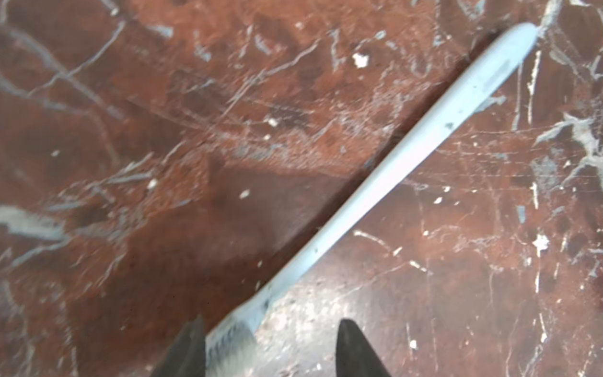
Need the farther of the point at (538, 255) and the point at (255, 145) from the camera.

It would be the point at (538, 255).

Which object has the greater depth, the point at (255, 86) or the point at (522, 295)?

The point at (522, 295) is more distant.

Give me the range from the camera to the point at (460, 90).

That's 13.5 centimeters.

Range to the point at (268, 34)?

Looks like 10.8 centimeters.

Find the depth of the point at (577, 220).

About 18.3 centimeters from the camera.

